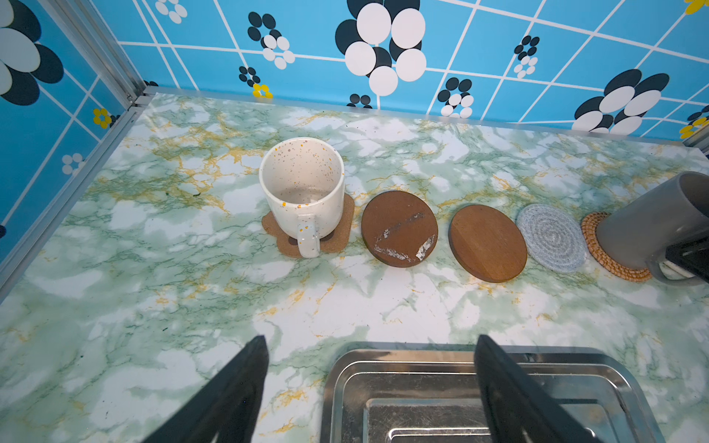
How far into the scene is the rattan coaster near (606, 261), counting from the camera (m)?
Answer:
0.362m
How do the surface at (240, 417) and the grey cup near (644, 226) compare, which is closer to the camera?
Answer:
The surface at (240, 417)
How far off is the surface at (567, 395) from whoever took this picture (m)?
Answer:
0.273m
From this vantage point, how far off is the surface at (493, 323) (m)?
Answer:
0.306m
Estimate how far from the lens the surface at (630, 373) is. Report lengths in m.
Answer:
0.283m
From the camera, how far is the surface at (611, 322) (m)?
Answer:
0.322m
